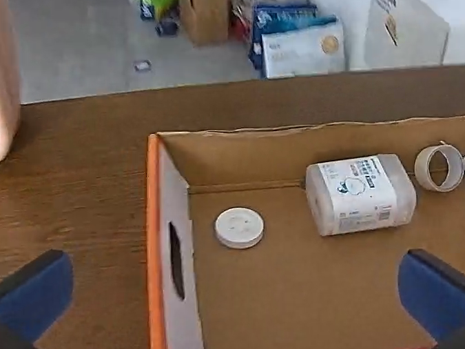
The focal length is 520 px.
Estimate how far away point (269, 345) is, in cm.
34.8
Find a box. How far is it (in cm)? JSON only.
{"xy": [302, 311], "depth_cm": 37.3}
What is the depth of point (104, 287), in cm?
38.4
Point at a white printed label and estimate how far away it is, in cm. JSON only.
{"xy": [364, 196], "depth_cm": 41.7}
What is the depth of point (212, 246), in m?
0.424
